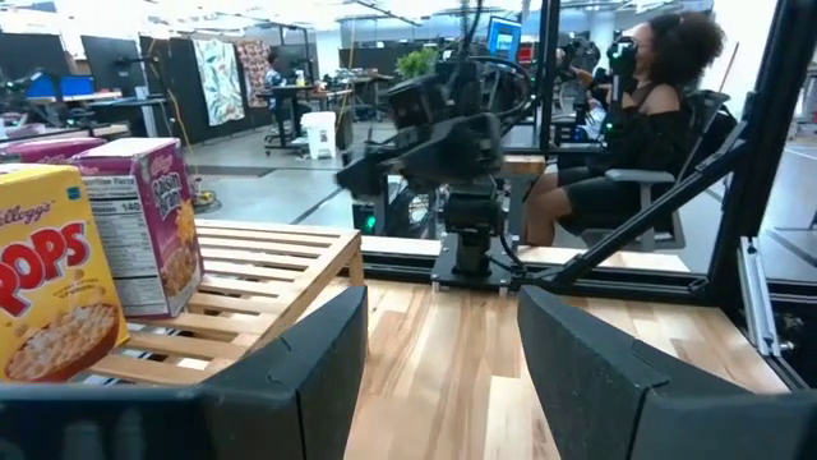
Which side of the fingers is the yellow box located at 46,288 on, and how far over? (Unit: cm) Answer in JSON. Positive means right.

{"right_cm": -21.7}

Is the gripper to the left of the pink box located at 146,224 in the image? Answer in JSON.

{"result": false}

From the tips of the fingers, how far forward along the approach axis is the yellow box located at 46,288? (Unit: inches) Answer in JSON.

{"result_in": 4.3}

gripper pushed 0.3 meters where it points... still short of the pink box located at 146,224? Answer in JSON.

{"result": false}

